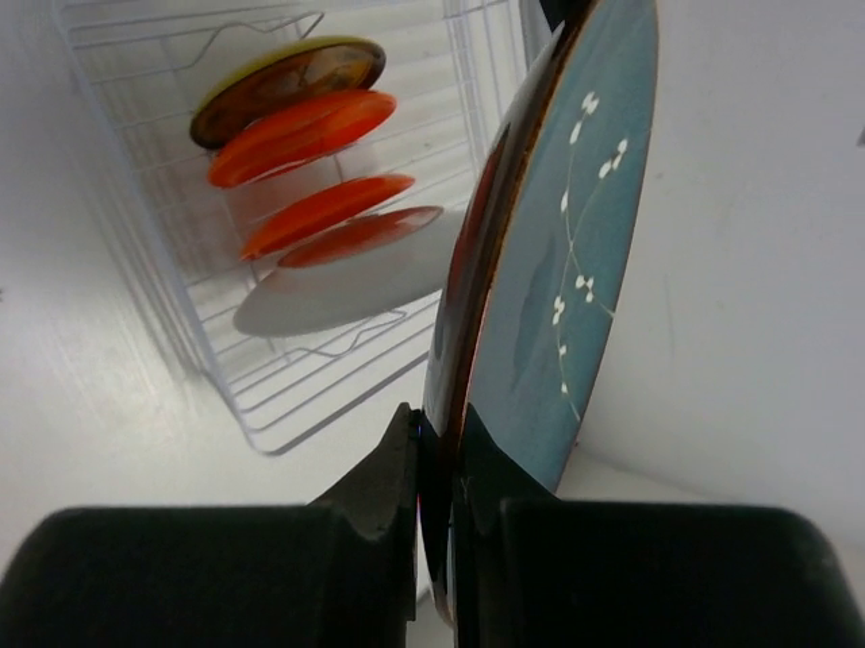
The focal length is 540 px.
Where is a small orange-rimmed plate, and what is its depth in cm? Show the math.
Pixel: (322, 209)
Edges: (244, 248), (397, 174)
Apparent size = √((397 - 244)² + (248 - 174)²) = 170 px
Physical size ≈ 12.5 cm
Distance = focal length · physical size / apparent size = 540 · 12.5 / 170 = 39.7 cm
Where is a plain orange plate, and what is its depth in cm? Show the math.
Pixel: (322, 124)
Edges: (208, 172), (390, 97)
Apparent size = √((390 - 208)² + (172 - 97)²) = 197 px
Physical size ≈ 13.8 cm
Distance = focal length · physical size / apparent size = 540 · 13.8 / 197 = 37.8 cm
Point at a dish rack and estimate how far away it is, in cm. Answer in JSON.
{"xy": [149, 57], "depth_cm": 38.7}
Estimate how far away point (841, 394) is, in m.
0.62
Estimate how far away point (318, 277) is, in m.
0.35
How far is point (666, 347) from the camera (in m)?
0.75
